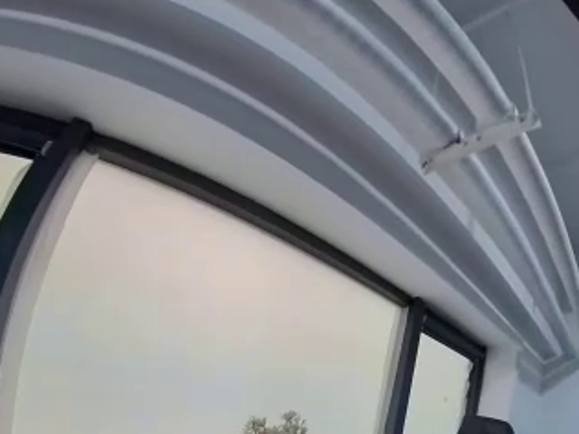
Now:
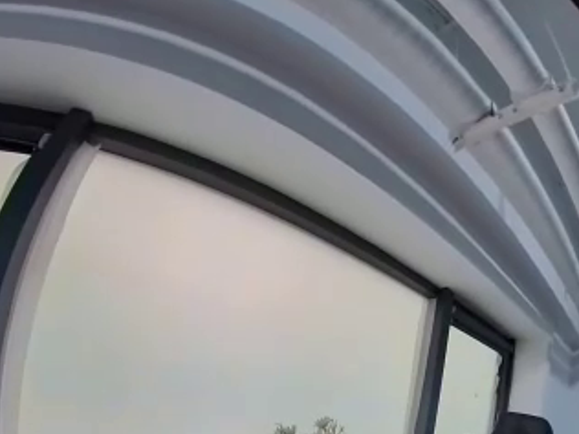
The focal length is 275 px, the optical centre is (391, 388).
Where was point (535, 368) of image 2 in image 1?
[504, 375]
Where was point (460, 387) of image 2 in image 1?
[431, 391]
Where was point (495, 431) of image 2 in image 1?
[460, 433]
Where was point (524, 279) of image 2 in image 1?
[494, 291]
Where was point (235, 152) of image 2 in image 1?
[224, 169]
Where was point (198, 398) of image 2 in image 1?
[182, 393]
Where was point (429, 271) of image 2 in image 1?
[402, 282]
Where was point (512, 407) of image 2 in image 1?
[480, 411]
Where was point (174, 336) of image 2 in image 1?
[163, 335]
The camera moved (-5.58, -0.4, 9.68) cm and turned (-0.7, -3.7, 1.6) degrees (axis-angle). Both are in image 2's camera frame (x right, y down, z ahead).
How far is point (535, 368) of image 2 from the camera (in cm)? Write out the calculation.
In image 1: (504, 375)
Lens distortion: too large to triangulate
Depth ≈ 192.7 cm
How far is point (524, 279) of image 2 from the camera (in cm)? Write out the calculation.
In image 1: (494, 291)
Lens distortion: too large to triangulate
Depth ≈ 153.2 cm
